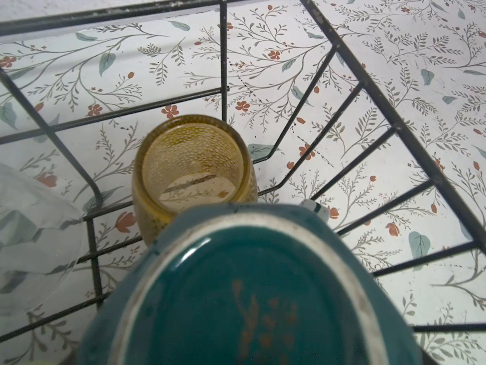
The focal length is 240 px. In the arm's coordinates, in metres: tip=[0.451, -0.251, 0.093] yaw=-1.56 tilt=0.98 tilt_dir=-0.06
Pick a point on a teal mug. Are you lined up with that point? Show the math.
Teal mug: at (307, 303)
Going straight down, the gripper lands at: (236, 308)
Offset right in the picture ~ 0.011 m
Offset up in the picture ~ 0.000 m
Picture right, in the arm's axes = (cos(yaw), sin(yaw)) = (cos(-1.56), sin(-1.56)) = (0.011, -1.000)
Picture up, in the arm's axes = (-sin(yaw), cos(yaw)) = (1.000, 0.011)
Move = offset right * picture right + offset up * picture up = 0.011 * (0.011, -1.000) + 0.000 * (1.000, 0.011) = (0.000, -0.011) m
Goal = tip + move = (0.451, -0.251) + (0.000, -0.011) = (0.451, -0.262) m
Length of the move = sqrt(0.000**2 + (-0.011)**2) = 0.011 m
Lined up (within 0.02 m)? 0.011 < 0.02, so yes
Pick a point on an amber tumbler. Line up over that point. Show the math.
Amber tumbler: at (197, 145)
Going straight down, the gripper lands at: (236, 308)
Offset right in the picture ~ -0.026 m
Offset up in the picture ~ 0.065 m
Picture right, in the arm's axes = (cos(yaw), sin(yaw)) = (cos(-1.56), sin(-1.56)) = (0.011, -1.000)
Picture up, in the arm's axes = (-sin(yaw), cos(yaw)) = (1.000, 0.011)
Move = offset right * picture right + offset up * picture up = -0.026 * (0.011, -1.000) + 0.065 * (1.000, 0.011) = (0.065, 0.027) m
Goal = tip + move = (0.451, -0.251) + (0.065, 0.027) = (0.516, -0.224) m
Length of the move = sqrt(0.065**2 + 0.027**2) = 0.070 m
Lined up already (within 0.02 m)? 0.070 >= 0.02, so no
